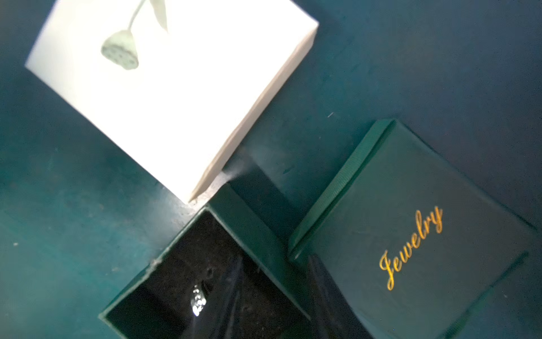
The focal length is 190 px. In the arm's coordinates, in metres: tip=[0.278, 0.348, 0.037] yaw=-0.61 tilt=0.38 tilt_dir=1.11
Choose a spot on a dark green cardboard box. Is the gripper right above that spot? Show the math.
Dark green cardboard box: at (415, 269)
Going straight down, the gripper lands at: (280, 249)
Error right in the image ≈ 0.069 m
Error up in the image ≈ 0.001 m
Image right, in the arm's axes = (cos(yaw), sin(yaw)) = (cos(-0.61), sin(-0.61)) = (0.820, -0.573)
Image up, in the arm's axes = (-sin(yaw), cos(yaw)) = (0.573, 0.820)
Move = error right × image right + error up × image up = 0.069 × (0.820, -0.573) + 0.001 × (0.573, 0.820) = (0.057, -0.039) m
New position = tip + move = (0.278, 0.348) + (0.057, -0.039) = (0.335, 0.309) m
Length of the move = √(0.057² + (-0.039)²) = 0.069 m
Lined up (within 0.02 m)? 0.069 ≥ 0.02, so no
